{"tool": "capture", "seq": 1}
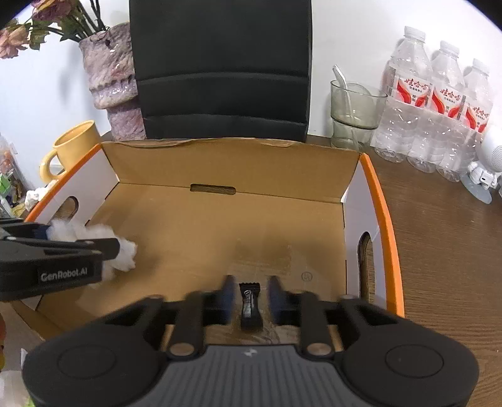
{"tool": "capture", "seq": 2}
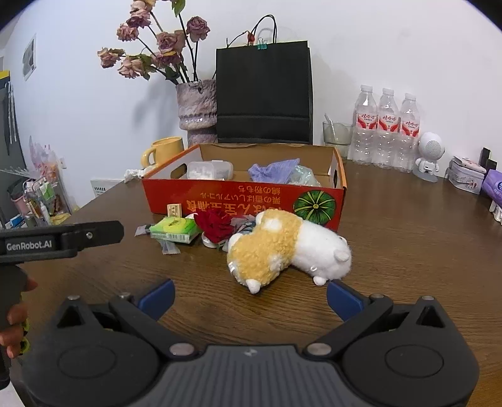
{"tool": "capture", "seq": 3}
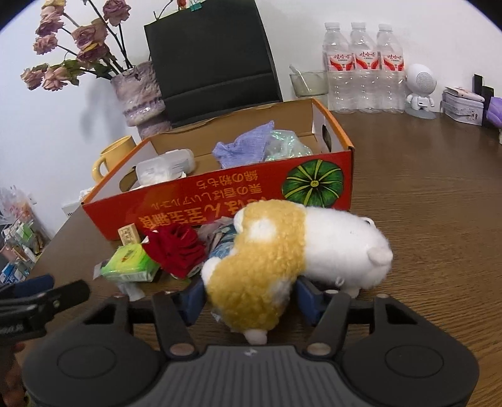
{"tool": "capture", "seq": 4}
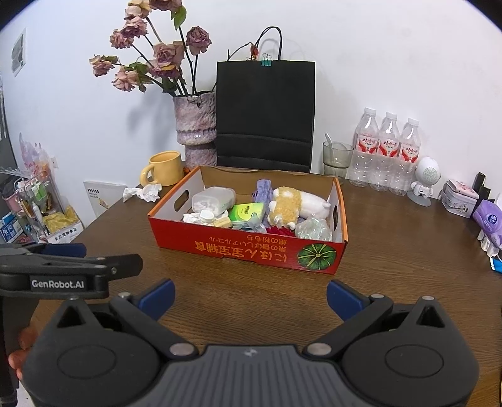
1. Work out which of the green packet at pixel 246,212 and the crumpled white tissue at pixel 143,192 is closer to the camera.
The green packet
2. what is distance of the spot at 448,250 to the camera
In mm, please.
389 millimeters
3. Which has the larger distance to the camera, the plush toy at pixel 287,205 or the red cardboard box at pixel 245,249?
The plush toy
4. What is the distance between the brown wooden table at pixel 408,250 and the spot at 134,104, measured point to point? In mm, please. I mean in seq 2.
1033 millimeters
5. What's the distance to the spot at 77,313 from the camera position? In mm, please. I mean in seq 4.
66 millimeters
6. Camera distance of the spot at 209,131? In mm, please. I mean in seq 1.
316 millimeters
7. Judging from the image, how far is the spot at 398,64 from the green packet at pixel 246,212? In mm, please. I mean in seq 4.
563 millimeters
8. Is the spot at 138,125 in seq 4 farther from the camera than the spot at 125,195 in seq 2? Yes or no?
Yes
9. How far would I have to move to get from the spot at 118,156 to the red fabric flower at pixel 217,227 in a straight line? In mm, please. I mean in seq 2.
976 millimeters
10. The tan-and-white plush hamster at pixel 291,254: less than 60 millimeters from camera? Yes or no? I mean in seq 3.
No
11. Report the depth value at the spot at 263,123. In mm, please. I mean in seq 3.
384 millimeters
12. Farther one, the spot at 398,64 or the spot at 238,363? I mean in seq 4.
The spot at 398,64
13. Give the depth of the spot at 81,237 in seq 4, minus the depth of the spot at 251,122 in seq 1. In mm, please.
161 millimeters
